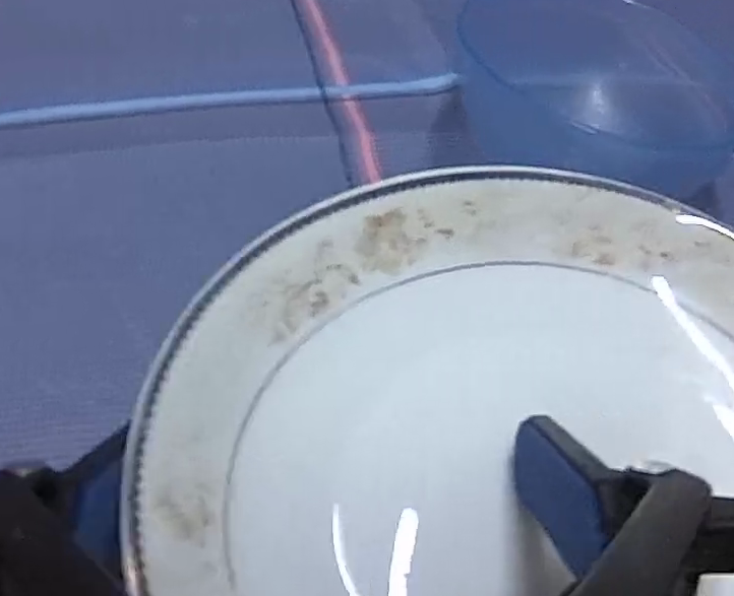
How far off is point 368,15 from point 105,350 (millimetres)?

193mm

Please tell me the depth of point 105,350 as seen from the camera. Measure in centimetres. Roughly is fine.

18cm

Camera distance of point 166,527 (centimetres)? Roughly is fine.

12cm

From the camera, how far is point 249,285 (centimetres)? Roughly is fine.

16cm

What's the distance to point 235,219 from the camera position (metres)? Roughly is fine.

0.21m

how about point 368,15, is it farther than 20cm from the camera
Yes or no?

yes

